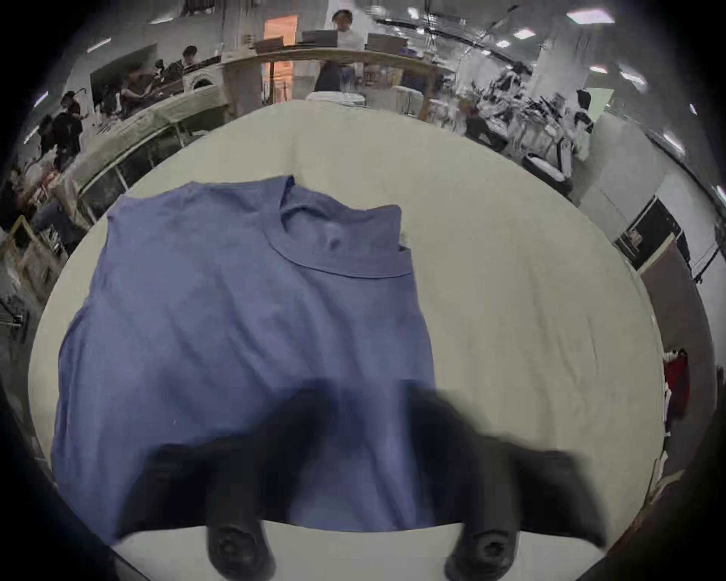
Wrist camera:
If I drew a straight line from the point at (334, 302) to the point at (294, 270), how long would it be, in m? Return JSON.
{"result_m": 0.040}

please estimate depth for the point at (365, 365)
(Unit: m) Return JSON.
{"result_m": 0.135}

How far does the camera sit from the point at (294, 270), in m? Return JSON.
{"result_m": 0.159}

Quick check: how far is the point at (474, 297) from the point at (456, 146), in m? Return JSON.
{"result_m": 0.501}

